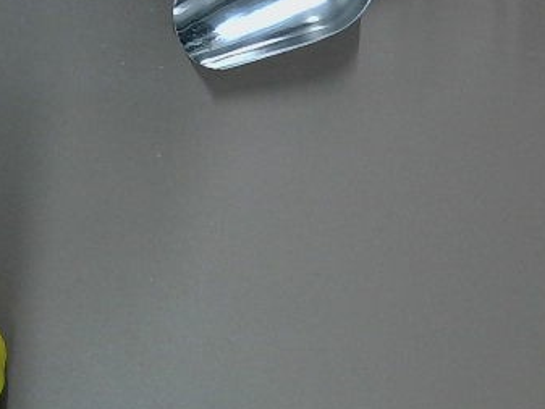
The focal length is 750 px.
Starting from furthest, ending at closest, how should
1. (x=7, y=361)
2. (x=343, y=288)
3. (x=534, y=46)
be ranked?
(x=534, y=46)
(x=343, y=288)
(x=7, y=361)

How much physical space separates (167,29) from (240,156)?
106mm

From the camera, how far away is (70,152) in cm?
51.6

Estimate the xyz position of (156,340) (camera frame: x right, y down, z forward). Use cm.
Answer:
(-8.0, 9.3, 51.8)

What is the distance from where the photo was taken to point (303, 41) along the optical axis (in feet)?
1.713

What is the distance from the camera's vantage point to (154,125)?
0.527 metres

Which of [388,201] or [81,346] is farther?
[388,201]

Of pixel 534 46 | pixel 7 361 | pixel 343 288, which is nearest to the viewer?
pixel 7 361

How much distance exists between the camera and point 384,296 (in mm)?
545

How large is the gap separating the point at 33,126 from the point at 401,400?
1.058 ft

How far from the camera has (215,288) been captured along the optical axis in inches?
20.72

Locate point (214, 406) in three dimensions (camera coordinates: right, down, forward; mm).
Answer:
(-40, 138, 521)

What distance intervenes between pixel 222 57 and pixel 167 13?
0.053 m

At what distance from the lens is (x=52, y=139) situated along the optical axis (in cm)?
51.4

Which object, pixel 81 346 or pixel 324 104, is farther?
pixel 324 104

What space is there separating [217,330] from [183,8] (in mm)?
228

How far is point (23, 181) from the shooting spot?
0.510 metres

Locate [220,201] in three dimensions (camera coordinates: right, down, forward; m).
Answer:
(-0.037, -0.002, 0.531)

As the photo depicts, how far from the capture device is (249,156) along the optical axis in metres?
0.536

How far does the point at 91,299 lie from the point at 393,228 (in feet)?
0.723

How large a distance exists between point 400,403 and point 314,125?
0.680ft

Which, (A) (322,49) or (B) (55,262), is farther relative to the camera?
(A) (322,49)

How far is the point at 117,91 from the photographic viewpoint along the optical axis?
1.718ft
